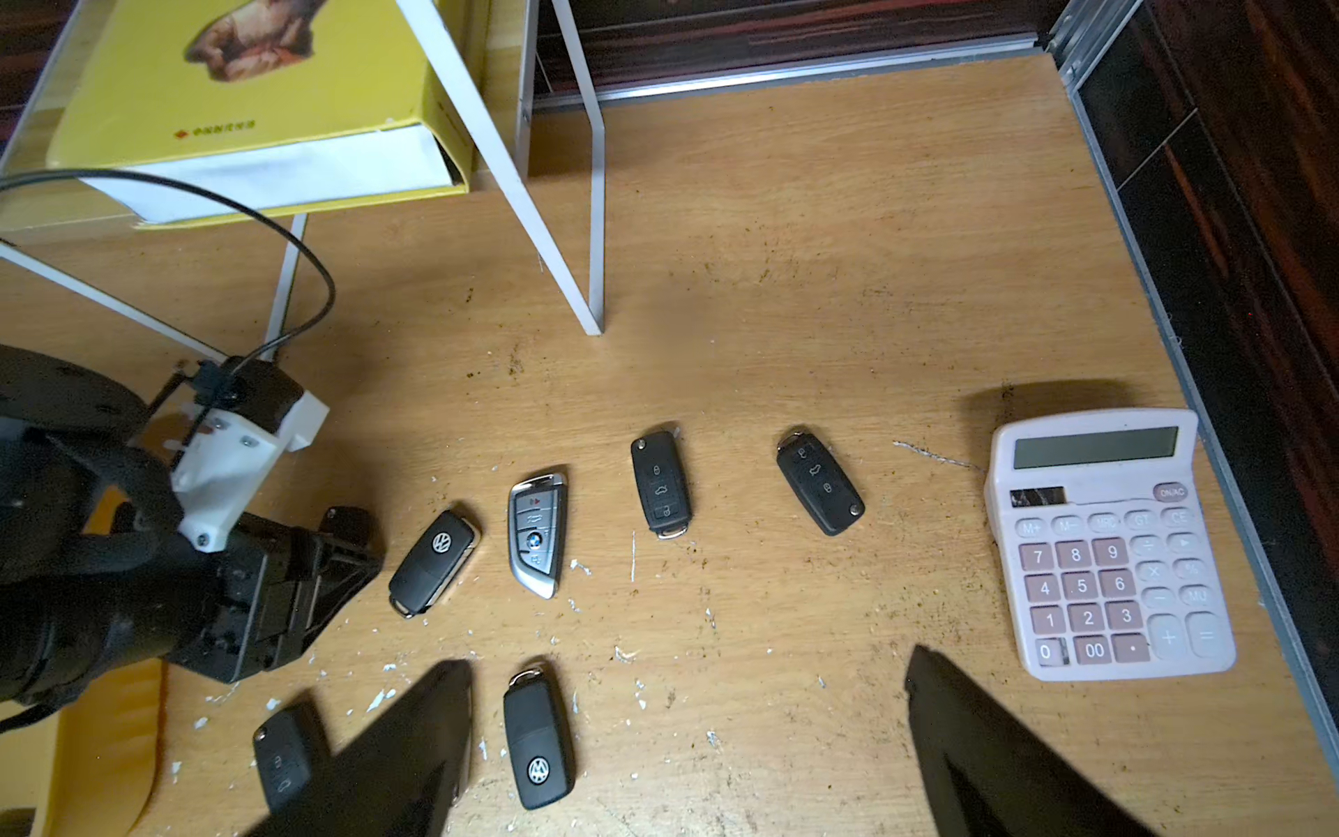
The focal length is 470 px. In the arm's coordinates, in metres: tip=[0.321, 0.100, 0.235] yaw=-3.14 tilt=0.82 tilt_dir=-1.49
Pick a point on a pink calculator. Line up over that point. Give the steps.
Pink calculator: pixel (1108, 545)
Spot straight below the gripper: (708, 626)
Error right in the image ≈ 0.238 m
Error up in the image ≈ 0.046 m
Image right, in the arm's axes = (cos(yaw), sin(yaw)) = (cos(-3.14), sin(-3.14)) = (-1.000, -0.002)
Image up, in the arm's axes = (-sin(yaw), cos(yaw)) = (0.002, -1.000)
Move = error right × image right + error up × image up = 0.238 × (-1.000, -0.002) + 0.046 × (0.002, -1.000) = (-0.238, -0.046) m
New position = tip + move = (0.321, 0.100) + (-0.238, -0.046) = (0.083, 0.054) m
Length of the move = √((-0.238)² + (-0.046)²) = 0.242 m
Lined up before the move (within 0.02 m)? 0.242 ≥ 0.02, so no
